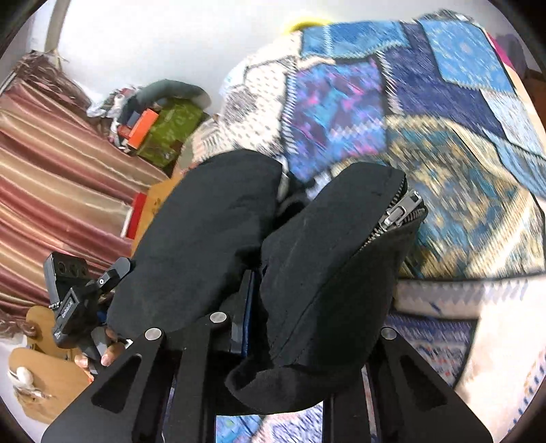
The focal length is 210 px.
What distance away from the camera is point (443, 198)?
4.82 inches

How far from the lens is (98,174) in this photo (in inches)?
48.46

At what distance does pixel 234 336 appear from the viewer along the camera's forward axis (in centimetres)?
7.3

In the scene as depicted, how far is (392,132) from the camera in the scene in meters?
0.168

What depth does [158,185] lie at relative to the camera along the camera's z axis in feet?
2.626

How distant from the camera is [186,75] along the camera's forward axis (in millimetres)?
1114

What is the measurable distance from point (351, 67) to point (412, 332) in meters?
0.413

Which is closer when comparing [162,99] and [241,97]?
[241,97]

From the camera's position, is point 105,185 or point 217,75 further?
point 105,185

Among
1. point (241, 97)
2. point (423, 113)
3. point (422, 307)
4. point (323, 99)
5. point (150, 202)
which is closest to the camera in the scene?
point (422, 307)

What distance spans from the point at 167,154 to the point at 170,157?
3.4 centimetres

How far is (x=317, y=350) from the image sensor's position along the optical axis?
6.2 centimetres

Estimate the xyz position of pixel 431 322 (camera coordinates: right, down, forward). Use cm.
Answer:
(12.2, 7.1, 10.6)

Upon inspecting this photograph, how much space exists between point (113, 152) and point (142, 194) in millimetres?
721

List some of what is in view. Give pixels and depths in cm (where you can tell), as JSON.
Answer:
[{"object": "striped curtain", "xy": [51, 164]}, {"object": "green bag", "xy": [167, 133], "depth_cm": 120.6}]

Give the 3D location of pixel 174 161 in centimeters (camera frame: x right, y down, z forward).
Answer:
(-69.8, -49.8, 143.6)

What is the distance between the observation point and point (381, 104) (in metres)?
0.190

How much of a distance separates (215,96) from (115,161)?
0.939 metres
